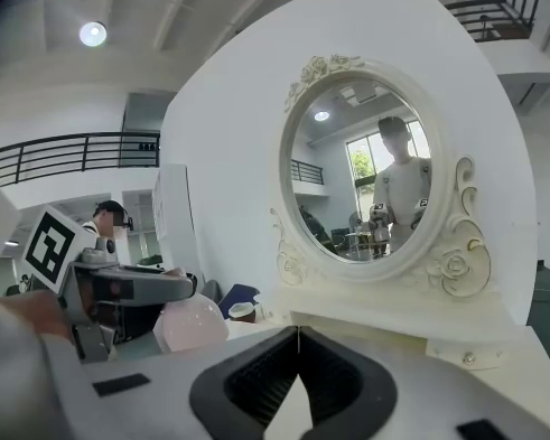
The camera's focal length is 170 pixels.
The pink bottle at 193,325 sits 165 millimeters from the camera.
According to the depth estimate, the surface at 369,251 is 411 millimeters from the camera.
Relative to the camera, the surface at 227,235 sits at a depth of 1011 millimeters.
